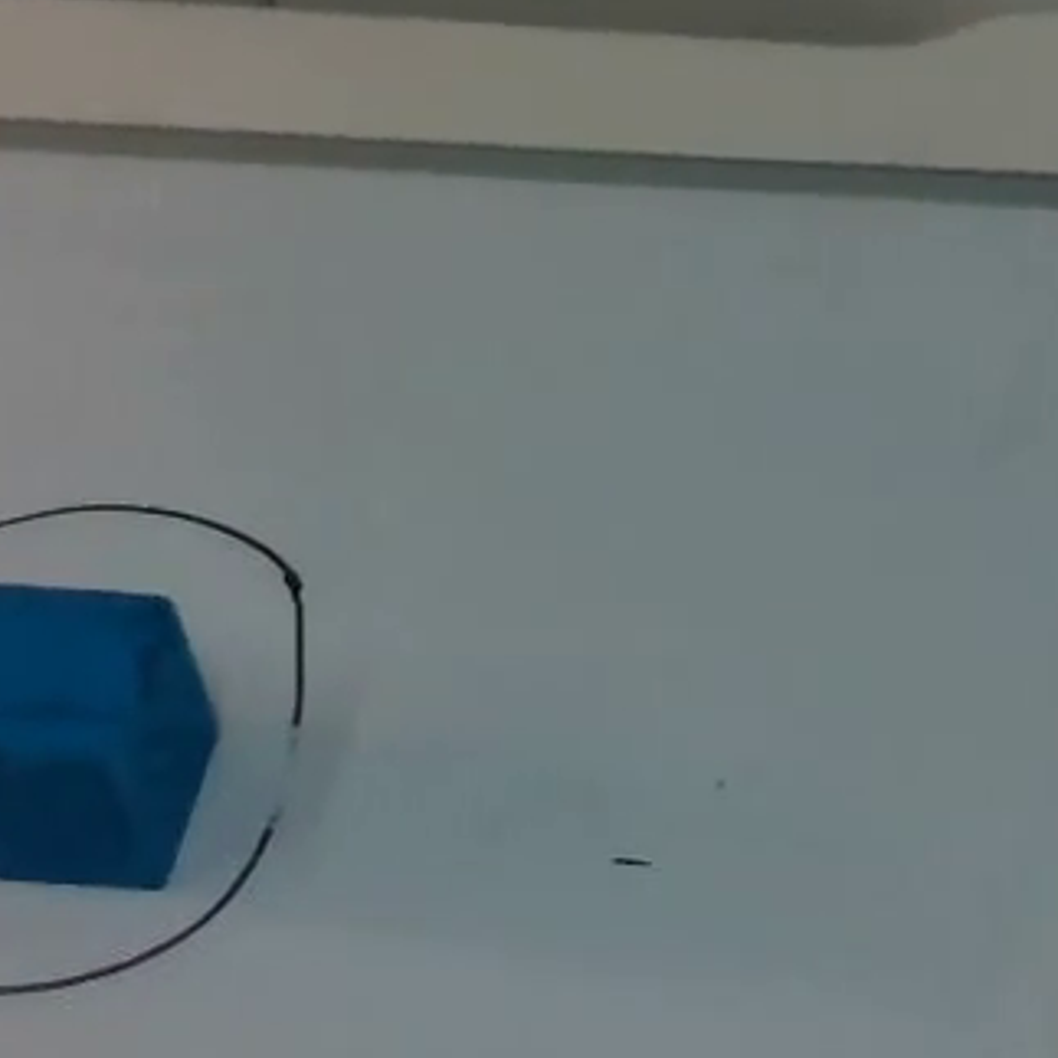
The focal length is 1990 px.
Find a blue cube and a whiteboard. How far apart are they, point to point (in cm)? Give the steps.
Blue cube: at (54, 738), depth ~ 43.0 cm
Whiteboard: at (666, 479), depth ~ 55.1 cm
Offset in the image plane ~ 14.8 cm
Depth offset = 55.1 - 43.0 = 12.1 cm
Straight-line distance = sqrt(offset in the image plane**2 + depth offset**2) = sqrt(14.8**2 + 12.1**2) = 19.1 cm
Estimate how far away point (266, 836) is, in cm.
47.6
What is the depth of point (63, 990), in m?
0.451
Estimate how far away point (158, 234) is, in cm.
63.4
